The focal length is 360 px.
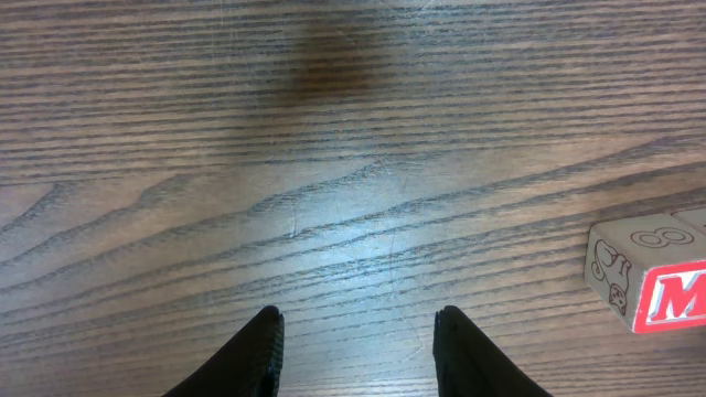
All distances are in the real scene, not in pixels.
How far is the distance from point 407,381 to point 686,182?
150mm

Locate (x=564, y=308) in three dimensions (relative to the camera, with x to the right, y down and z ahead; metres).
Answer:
(0.096, 0.050, 0.164)

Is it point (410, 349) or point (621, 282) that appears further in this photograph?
point (410, 349)

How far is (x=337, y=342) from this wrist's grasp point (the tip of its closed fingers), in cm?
8.4

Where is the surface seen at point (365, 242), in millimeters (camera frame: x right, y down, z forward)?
(4, 17, 147)

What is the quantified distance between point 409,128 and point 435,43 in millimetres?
29

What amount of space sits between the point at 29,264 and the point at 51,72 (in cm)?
8.6

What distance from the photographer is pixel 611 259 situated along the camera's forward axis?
0.439 ft

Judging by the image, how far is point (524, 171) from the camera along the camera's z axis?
0.134 metres

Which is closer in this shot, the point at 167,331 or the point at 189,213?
the point at 189,213

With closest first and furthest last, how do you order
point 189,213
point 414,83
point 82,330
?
point 414,83
point 189,213
point 82,330

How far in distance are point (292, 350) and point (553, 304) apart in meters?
0.124

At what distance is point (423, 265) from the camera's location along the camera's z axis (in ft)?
0.500

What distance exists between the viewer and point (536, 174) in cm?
13.5

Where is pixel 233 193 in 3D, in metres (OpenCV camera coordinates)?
(-0.047, -0.002, 0.137)

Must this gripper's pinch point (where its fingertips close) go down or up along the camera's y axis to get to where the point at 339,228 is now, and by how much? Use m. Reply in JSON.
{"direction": "up", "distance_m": 0.022}

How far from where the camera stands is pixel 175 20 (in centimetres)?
11.1

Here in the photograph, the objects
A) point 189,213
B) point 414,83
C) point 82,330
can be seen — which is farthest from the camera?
point 82,330

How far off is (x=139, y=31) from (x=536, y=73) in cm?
12.9

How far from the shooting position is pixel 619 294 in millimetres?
132

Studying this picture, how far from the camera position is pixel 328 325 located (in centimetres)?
16.7

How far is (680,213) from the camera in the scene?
5.57 inches

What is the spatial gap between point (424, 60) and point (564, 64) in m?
0.047

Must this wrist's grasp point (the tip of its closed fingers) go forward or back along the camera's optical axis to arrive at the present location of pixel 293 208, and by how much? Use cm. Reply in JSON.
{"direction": "forward", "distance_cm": 4.5}

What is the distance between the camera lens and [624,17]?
0.111 metres

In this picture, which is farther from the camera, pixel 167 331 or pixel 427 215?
pixel 167 331

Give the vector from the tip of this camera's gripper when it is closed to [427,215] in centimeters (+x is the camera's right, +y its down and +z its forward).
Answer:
(2.9, -2.7, 4.7)
